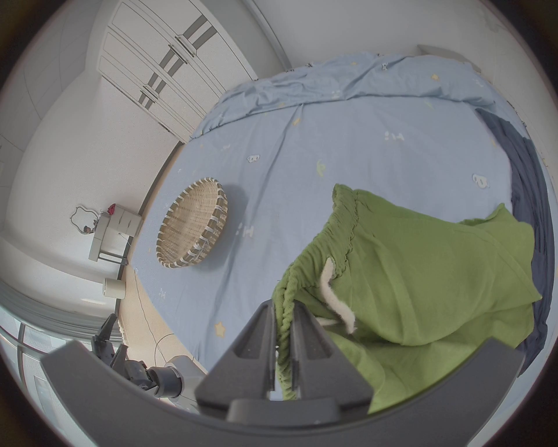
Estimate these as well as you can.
Operator: distance camera pixel (x=289, y=121)
Report lengths in mm. Number only.
Robot: 458
Operator: Estimate the distance that separates pixel (x=345, y=101) and pixel (x=221, y=323). Report lengths in mm. Number only.
Robot: 734
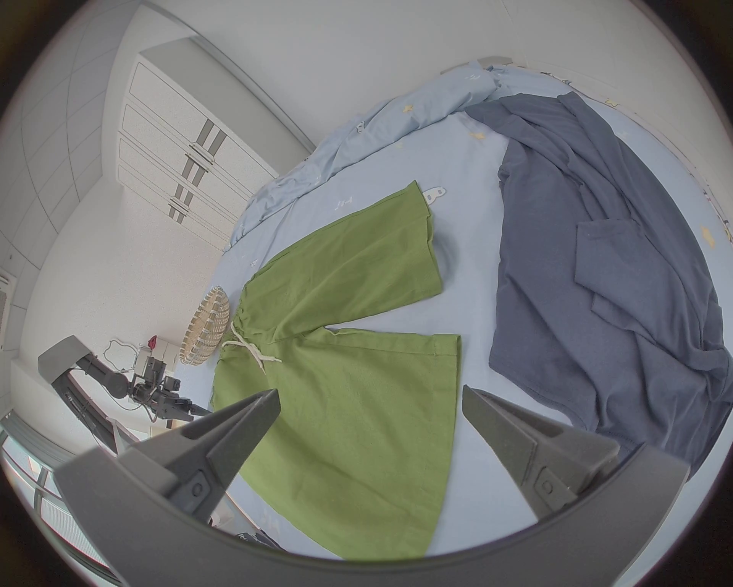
Operator: distance camera pixel (x=211, y=370)
Report lengths in mm. Number only.
Robot: 479
Operator: Estimate the distance that separates pixel (x=459, y=183) and pixel (x=304, y=156). Report lengths in mm. Number only.
Robot: 1632
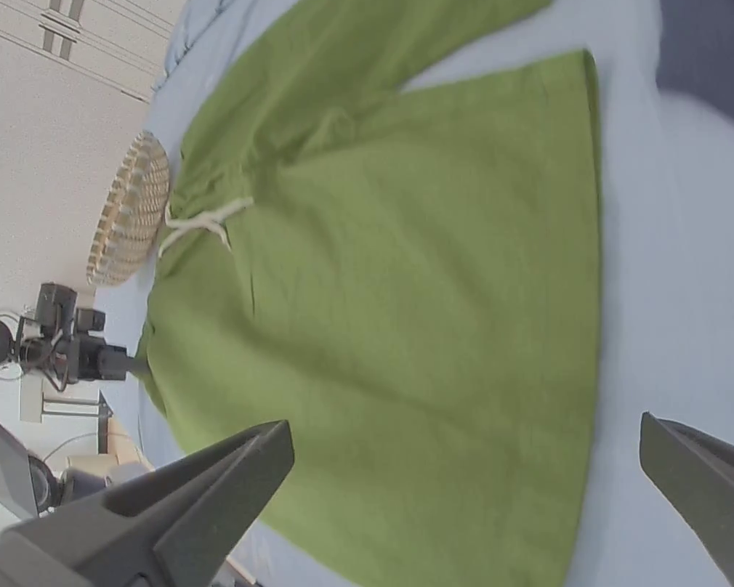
Operator: distance camera pixel (x=413, y=148)
Report lengths in mm. Number only.
Robot: 187
Operator: Estimate the distance that separates pixel (x=413, y=148) and pixel (x=277, y=467). Report lengths in mm. Number only.
Robot: 158
